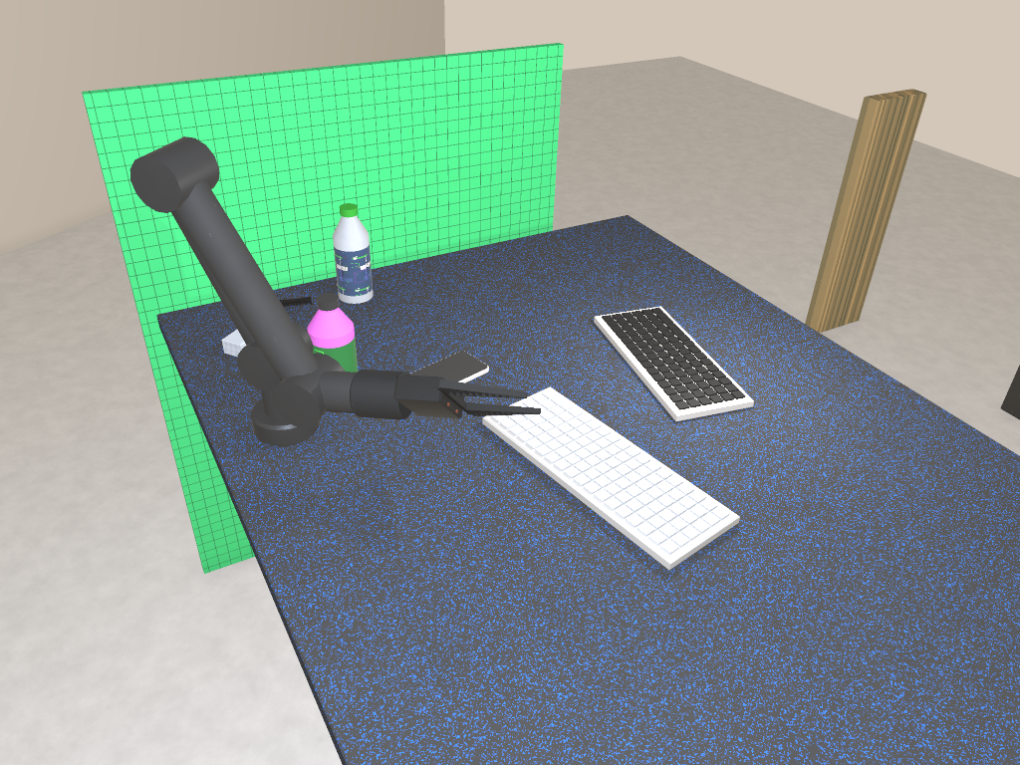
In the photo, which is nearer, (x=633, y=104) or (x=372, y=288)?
(x=372, y=288)

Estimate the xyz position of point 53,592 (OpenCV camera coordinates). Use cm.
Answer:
(-115.8, 53.2, 213.4)

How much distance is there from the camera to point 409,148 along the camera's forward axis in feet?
6.142

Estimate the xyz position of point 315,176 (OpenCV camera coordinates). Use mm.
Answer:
(-416, -439, 1797)

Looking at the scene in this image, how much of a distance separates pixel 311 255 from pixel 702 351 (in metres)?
0.947

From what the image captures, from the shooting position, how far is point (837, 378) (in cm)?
134.2

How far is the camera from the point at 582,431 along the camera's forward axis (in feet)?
3.868

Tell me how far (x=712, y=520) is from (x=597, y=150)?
428.0 centimetres

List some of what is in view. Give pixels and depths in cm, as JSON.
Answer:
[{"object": "keyboard", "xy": [672, 364], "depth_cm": 133.0}]

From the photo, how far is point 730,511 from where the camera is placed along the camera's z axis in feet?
3.467

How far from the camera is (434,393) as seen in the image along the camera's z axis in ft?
3.329

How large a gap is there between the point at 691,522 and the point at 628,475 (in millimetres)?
109

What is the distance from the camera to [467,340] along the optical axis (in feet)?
4.610

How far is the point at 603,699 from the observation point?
2.769ft

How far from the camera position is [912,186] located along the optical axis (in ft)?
15.329

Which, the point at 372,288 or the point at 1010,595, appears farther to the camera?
the point at 372,288

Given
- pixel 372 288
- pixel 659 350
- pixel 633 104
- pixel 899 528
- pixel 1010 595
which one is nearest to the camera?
pixel 1010 595

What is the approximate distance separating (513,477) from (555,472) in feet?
0.186
